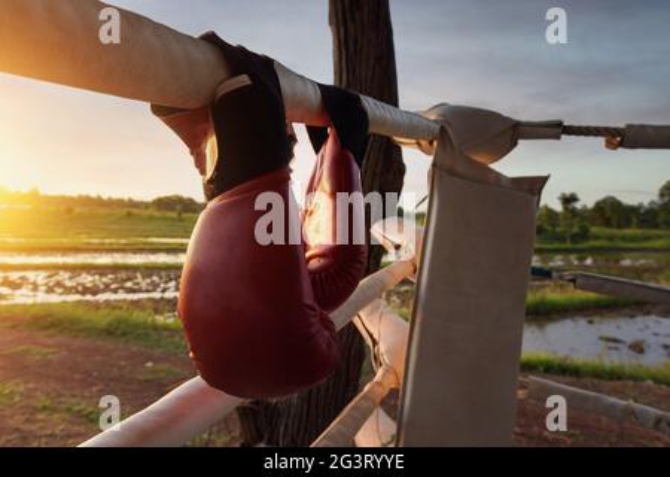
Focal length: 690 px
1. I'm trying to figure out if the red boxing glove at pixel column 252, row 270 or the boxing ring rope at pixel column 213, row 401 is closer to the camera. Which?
the red boxing glove
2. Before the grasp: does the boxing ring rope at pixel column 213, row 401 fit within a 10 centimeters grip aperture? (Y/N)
Y
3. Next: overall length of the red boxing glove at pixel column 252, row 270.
28.8 centimeters
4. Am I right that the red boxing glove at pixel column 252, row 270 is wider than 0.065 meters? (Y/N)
Y
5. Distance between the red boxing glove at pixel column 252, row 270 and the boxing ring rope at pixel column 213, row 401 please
25.9 centimeters
